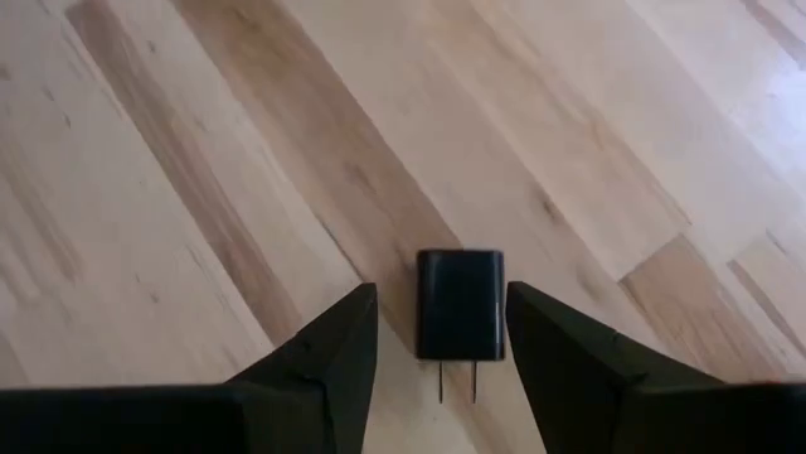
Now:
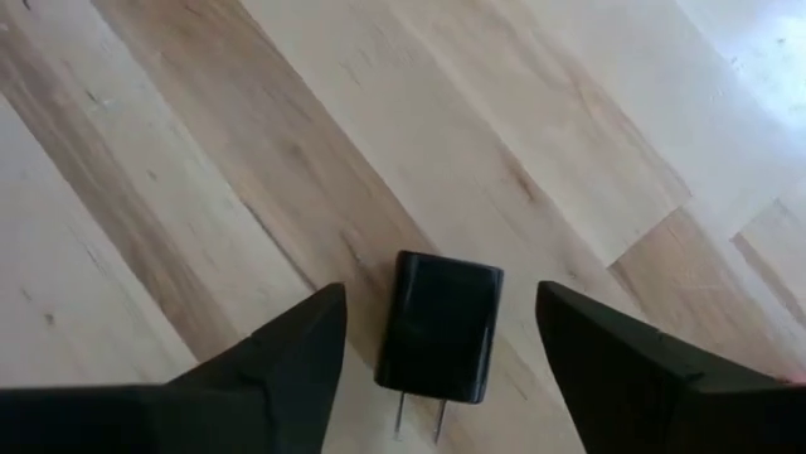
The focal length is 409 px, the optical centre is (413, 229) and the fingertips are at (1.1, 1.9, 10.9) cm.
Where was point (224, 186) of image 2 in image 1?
[298, 196]
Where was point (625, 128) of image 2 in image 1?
[634, 164]
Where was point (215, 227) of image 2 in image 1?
[289, 230]
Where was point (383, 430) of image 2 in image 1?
[422, 402]
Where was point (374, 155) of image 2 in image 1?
[421, 176]
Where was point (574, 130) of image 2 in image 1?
[590, 164]
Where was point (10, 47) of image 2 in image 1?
[138, 83]
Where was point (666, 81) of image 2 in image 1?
[671, 126]
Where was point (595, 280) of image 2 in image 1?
[603, 292]
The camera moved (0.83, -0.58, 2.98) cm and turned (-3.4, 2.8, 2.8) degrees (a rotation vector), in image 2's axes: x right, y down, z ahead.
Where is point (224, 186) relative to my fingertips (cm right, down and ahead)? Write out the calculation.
Same point in image 1: (298, 196)
Lens distortion: small
With the camera's turn undone = (298, 196) rotated by (3.4, -2.8, -2.8) degrees = (273, 177)
Parallax in x = 273 - 224 = 49 px
Pixels from centre = 273 - 413 = -140 px
Depth = (focal length * move right - pixels from centre * move ahead) / parallax = (409 * 0.83 - (-140) * 2.98) / 49 = (339.47 - (-417.2)) / 49 = 756.67 / 49 = 15.4 cm
Right of the camera = (x - centre x) * depth / focal length = (224 - 413) * 15.4 / 409 = -7.1 cm
Down from the camera = (y - centre y) * depth / focal length = (186 - 229) * 15.4 / 409 = -1.6 cm
Offset = (right, down, depth) - fingertips = (-7.1, -1.6, 15.4) - (1.1, 1.9, 10.9) = (-8.2, -3.5, 4.5) cm
Between the fingers? no
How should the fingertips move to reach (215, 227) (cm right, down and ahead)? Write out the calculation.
Same point in image 1: (289, 230)
Lens distortion: small
With the camera's turn undone = (289, 230) rotated by (3.4, -2.8, -2.8) degrees = (266, 212)
Parallax in x = 266 - 215 = 51 px
Pixels from centre = 266 - 413 = -147 px
Depth = (focal length * move right - pixels from centre * move ahead) / parallax = (409 * 0.83 - (-147) * 2.98) / 51 = (339.47 - (-438.06)) / 51 = 777.53 / 51 = 15.2 cm
Right of the camera = (x - centre x) * depth / focal length = (215 - 413) * 15.2 / 409 = -7.4 cm
Down from the camera = (y - centre y) * depth / focal length = (227 - 229) * 15.2 / 409 = -0.1 cm
Offset = (right, down, depth) - fingertips = (-7.4, -0.1, 15.2) - (1.1, 1.9, 10.9) = (-8.5, -2.0, 4.3) cm
Between the fingers? no
